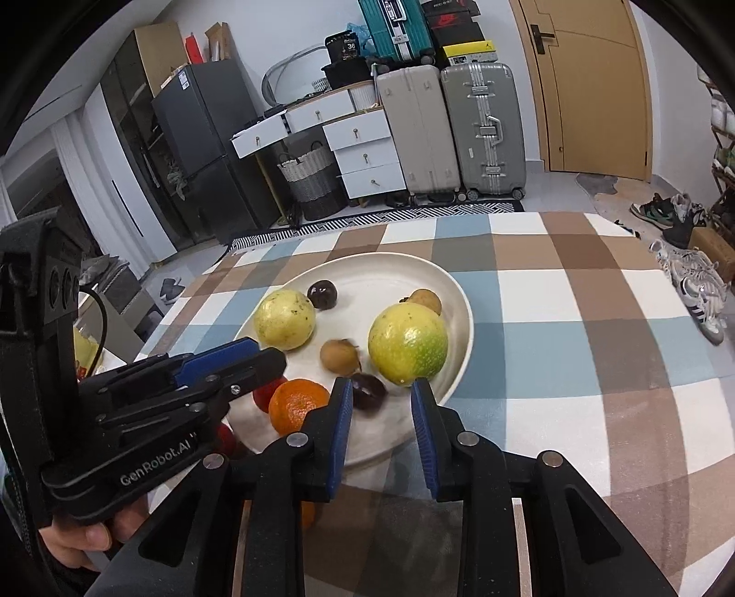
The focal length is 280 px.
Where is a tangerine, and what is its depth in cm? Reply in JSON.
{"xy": [297, 397], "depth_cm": 15.2}
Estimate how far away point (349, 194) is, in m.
1.509
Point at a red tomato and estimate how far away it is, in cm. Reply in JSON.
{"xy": [261, 397], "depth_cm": 17.3}
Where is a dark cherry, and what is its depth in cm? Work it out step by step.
Pixel: (322, 293)
Endpoints: (314, 283), (333, 307)
Apparent size = sqrt((333 - 314)^2 + (307 - 283)^2) = 31 px
Actual size ≈ 2.7 cm
Depth = focal length * actual size / apparent size = 280 * 2.7 / 31 = 24.4 cm
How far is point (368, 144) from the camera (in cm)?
126.9
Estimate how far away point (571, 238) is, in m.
0.241
